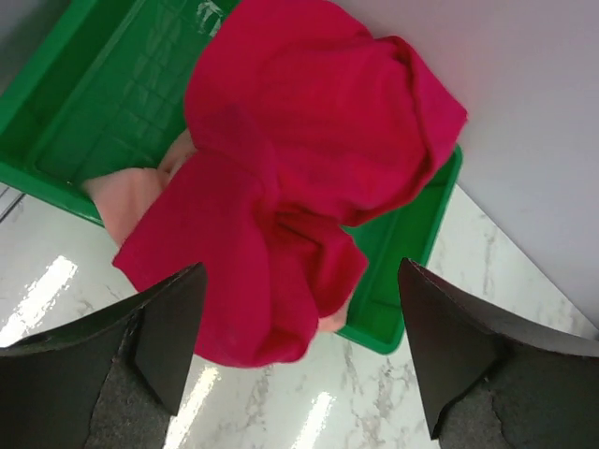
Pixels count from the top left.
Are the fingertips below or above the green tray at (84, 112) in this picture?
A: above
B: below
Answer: B
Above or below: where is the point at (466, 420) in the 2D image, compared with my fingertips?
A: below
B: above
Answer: A
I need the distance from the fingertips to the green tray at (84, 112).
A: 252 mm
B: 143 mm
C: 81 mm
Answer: A
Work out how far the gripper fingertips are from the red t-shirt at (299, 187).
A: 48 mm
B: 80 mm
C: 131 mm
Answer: C
